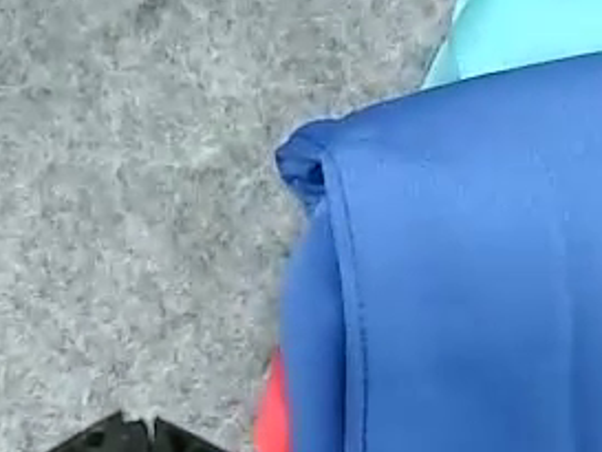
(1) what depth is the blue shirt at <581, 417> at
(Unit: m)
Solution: 0.191m.
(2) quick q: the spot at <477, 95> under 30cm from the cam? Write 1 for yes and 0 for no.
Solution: 1
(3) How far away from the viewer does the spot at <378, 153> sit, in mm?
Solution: 174mm.
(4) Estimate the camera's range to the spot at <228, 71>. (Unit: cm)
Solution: 22.0cm.
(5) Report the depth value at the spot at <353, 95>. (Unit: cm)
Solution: 22.9cm.
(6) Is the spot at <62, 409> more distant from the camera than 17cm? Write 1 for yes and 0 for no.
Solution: 1
